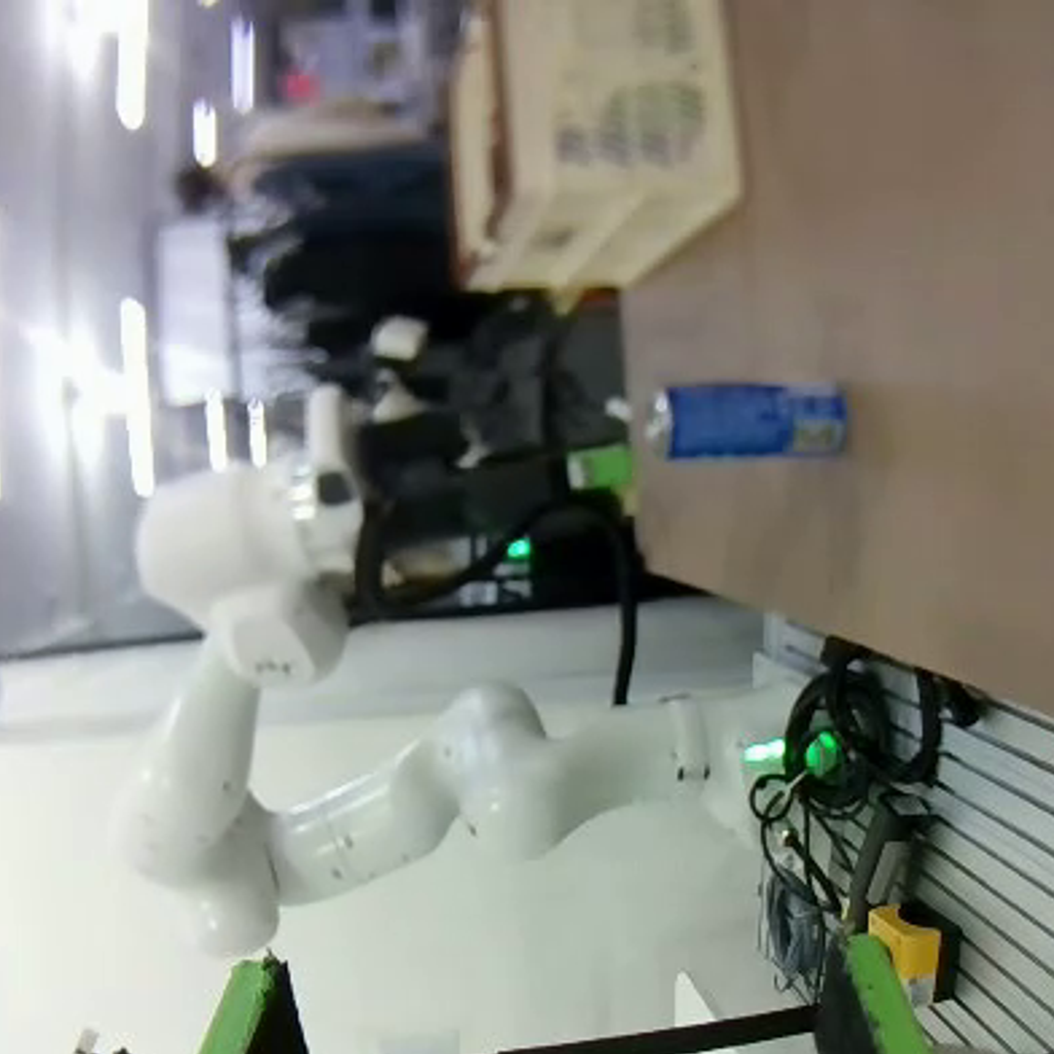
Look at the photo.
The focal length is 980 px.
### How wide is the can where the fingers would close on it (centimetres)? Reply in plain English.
Looks like 4.8 centimeters.

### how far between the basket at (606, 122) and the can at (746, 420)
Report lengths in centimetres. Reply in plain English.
29.8 centimeters

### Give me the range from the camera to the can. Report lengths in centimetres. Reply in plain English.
Its depth is about 60.7 centimeters.

